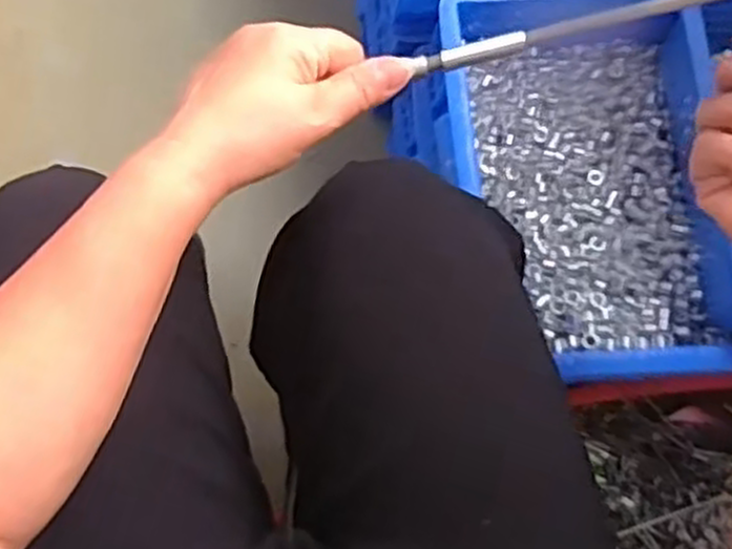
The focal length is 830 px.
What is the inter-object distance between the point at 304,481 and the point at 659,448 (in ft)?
1.454

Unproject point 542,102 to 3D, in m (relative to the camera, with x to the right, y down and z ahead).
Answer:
(0.149, -0.152, 0.740)

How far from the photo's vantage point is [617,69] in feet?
2.437

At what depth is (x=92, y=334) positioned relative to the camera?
36.5 centimetres

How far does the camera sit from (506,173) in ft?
2.402

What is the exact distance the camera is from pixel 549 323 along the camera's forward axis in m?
0.680

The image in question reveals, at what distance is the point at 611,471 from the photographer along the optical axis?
0.788 m

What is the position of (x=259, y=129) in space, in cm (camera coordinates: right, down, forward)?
(-5.2, -7.0, 39.0)

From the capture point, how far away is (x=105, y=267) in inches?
14.43

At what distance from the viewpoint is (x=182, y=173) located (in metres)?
0.381

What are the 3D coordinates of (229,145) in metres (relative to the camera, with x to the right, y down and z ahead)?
(-0.066, -0.062, 0.386)

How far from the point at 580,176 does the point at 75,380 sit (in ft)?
1.641

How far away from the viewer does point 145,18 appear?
88.6 cm

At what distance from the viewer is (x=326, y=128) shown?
402 mm

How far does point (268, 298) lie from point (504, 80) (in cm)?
33.5
